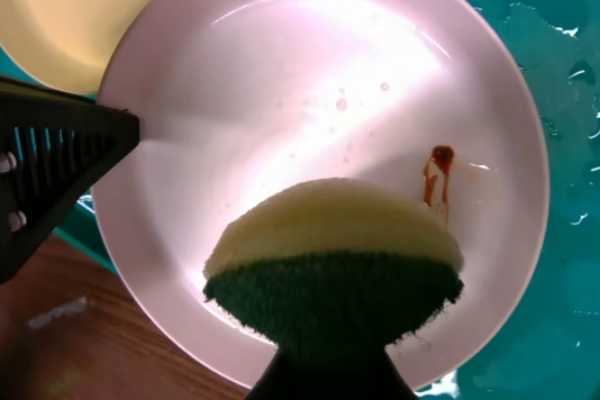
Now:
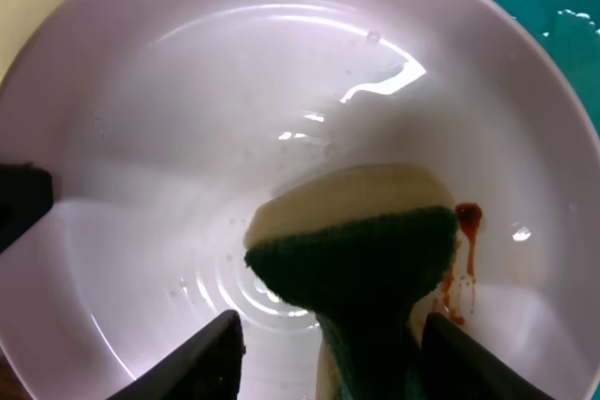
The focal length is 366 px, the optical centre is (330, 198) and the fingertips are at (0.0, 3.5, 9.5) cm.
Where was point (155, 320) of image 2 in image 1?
[205, 233]
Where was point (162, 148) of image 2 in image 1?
[216, 102]
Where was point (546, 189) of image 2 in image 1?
[500, 141]
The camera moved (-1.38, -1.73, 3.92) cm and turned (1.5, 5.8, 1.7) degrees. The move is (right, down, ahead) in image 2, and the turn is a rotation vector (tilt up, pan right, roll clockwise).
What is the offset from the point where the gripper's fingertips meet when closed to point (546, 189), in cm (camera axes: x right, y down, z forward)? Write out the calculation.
Same point in image 1: (500, 141)
Lens distortion: small
With the camera's turn undone = (500, 141) rotated by (-1.5, -5.8, -1.7) degrees = (455, 149)
Disparity in x = 455 - 546 = -91 px
Pixels from centre = 455 - 330 = 125 px
Depth = (focal length * move right - pixels from centre * move ahead) / disparity = (366 * (-1.38) - 125 * 3.92) / (-91) = (-505.08 - 490) / (-91) = -995.08 / (-91) = 10.9 cm
Right of the camera = (x - centre x) * depth / focal length = (546 - 330) * 10.9 / 366 = 6.4 cm
Down from the camera = (y - centre y) * depth / focal length = (189 - 198) * 10.9 / 366 = -0.3 cm
Offset = (right, down, depth) - fingertips = (6.4, -0.3, 10.9) - (0.0, 3.5, 9.5) = (6.4, -3.8, 1.4) cm
Would the fingertips close on that exact spot? no
